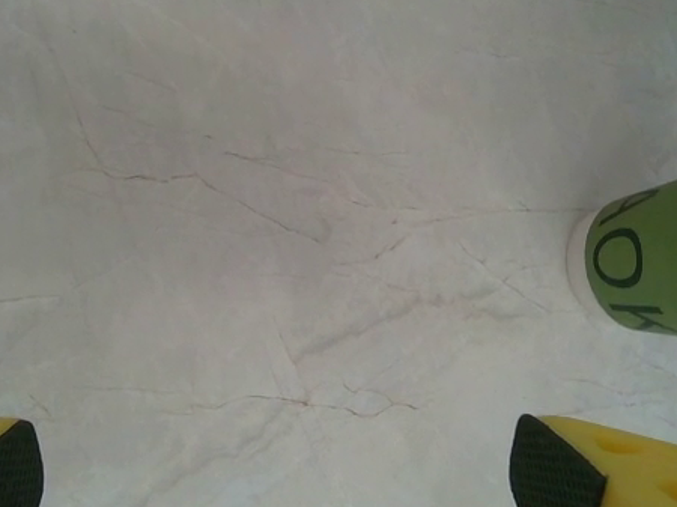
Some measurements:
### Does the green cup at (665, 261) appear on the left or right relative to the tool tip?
right

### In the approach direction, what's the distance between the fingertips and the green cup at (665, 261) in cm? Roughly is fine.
14cm

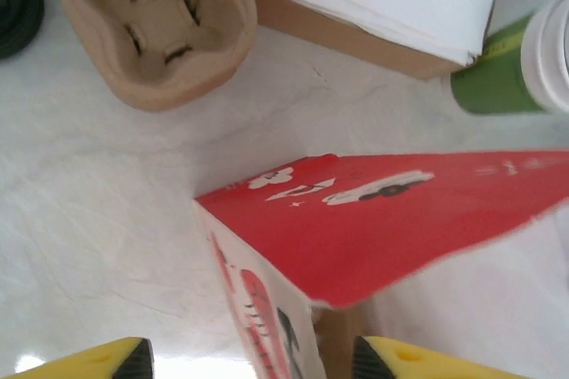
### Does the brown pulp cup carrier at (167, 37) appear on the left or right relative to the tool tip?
left

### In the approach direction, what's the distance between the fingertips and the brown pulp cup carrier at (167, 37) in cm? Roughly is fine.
22cm

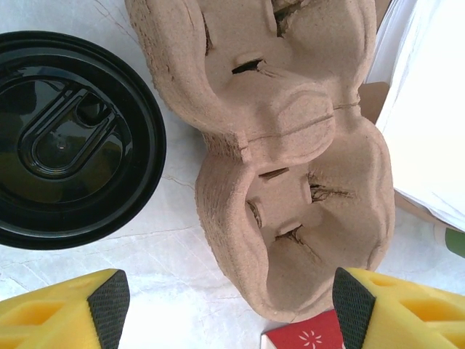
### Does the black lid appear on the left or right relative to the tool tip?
left

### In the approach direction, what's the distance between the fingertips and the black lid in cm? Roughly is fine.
6cm

